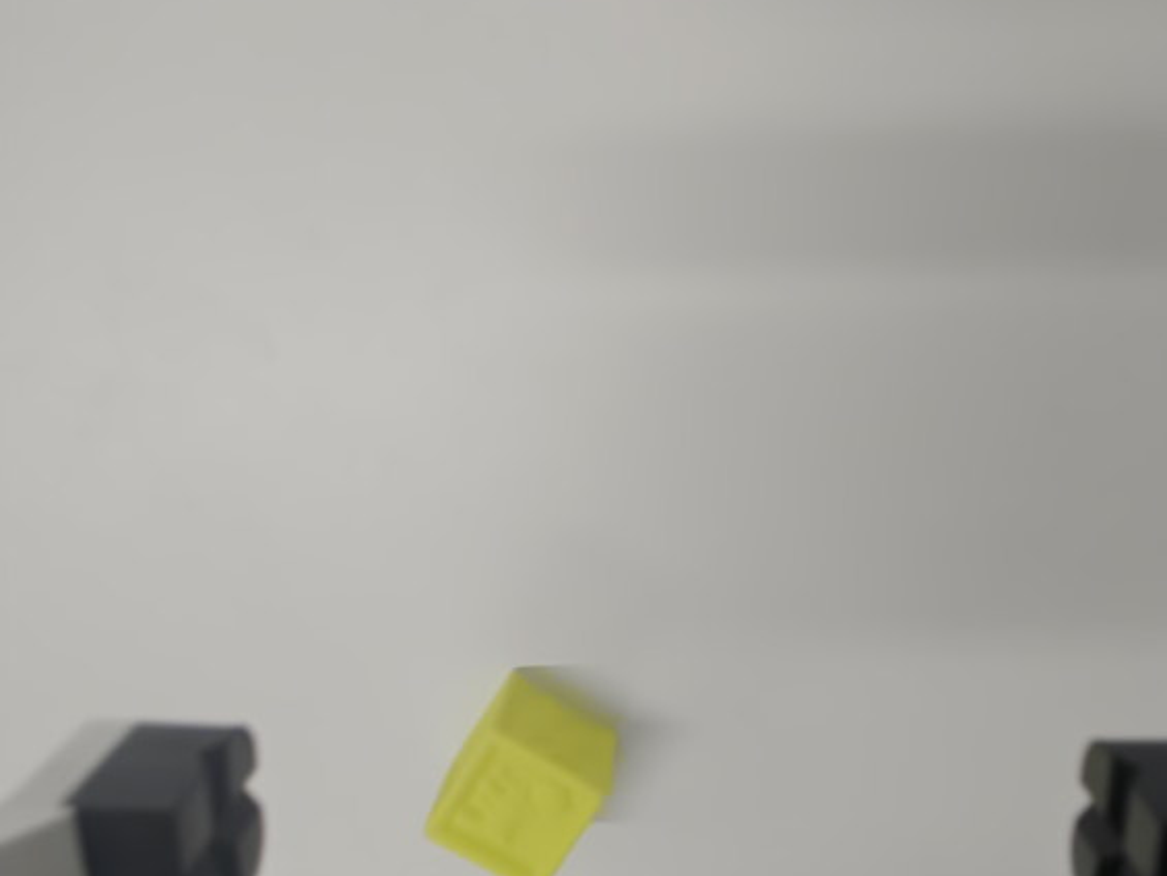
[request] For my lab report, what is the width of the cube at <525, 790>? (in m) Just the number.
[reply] 0.058
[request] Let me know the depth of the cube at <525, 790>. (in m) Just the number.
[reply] 0.409
